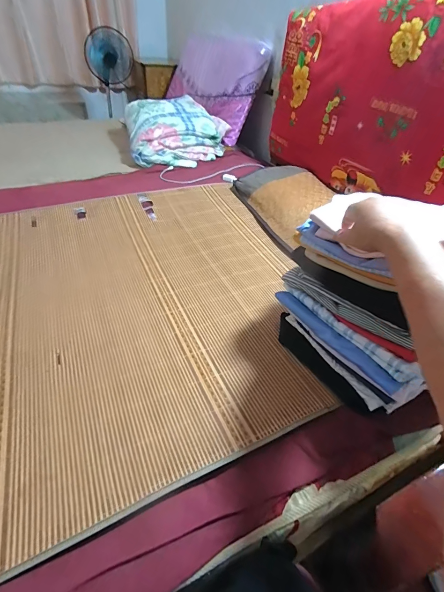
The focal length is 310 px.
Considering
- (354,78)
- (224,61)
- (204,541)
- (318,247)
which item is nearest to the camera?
(204,541)

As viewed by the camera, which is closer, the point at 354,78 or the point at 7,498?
the point at 7,498

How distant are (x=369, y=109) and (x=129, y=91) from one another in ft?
6.541

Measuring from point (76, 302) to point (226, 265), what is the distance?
40.3 cm

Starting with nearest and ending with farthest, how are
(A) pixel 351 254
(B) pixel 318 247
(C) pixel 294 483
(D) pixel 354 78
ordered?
(C) pixel 294 483 < (A) pixel 351 254 < (B) pixel 318 247 < (D) pixel 354 78

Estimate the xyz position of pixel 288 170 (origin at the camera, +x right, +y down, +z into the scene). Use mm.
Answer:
(262, -493, 1202)

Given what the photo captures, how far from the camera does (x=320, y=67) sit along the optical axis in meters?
1.028

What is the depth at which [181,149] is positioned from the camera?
4.461 ft

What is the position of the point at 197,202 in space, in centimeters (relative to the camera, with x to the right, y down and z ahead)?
(-9.1, -34.5, 113.0)

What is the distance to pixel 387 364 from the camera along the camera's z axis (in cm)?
48.9

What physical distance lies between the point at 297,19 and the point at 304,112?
29.9cm

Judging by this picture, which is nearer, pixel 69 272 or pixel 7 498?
pixel 7 498

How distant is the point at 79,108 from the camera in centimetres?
229.8

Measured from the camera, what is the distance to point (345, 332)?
0.541 meters

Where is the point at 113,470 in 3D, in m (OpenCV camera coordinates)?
(-0.160, 0.256, 0.450)

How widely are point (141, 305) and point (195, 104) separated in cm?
123.9

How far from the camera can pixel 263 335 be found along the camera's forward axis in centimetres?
67.6

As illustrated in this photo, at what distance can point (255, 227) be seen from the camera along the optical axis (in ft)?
3.372

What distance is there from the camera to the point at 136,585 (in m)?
0.367

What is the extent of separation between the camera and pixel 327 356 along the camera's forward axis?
58.5 centimetres

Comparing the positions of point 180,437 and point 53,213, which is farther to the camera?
point 53,213

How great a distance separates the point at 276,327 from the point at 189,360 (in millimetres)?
211

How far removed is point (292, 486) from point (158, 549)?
0.201m
